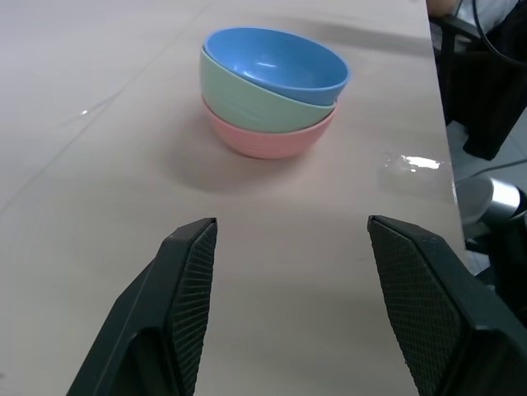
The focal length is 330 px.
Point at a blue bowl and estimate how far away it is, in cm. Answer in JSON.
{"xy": [290, 65], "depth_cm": 34.1}
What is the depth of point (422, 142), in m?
0.35
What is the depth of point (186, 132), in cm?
34.2
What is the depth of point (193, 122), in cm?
35.3
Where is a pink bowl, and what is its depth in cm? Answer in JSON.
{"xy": [257, 144], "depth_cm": 27.9}
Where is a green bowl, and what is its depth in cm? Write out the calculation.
Position in the image: (242, 103)
Edge pixels: (200, 79), (310, 126)
Size in the image = √((310 - 200)² + (126 - 79)²) = 120 px
Actual size ≈ 9.9 cm
Depth = focal length · actual size / size in the image = 330 · 9.9 / 120 = 27.2 cm
